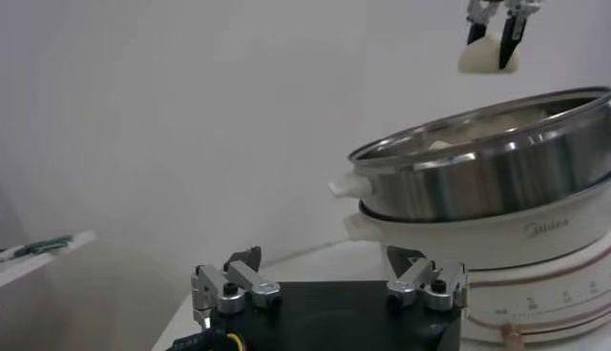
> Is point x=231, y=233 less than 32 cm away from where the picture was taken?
No.
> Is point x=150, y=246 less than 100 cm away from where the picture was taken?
Yes.
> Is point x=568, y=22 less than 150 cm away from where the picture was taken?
Yes.
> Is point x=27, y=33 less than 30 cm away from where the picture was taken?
No.
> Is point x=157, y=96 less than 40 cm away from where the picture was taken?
No.
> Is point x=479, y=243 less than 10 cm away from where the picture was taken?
No.
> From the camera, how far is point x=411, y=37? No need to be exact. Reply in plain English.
It's 67 cm away.
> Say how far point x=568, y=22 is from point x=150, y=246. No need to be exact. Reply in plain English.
Roughly 107 cm in a straight line.
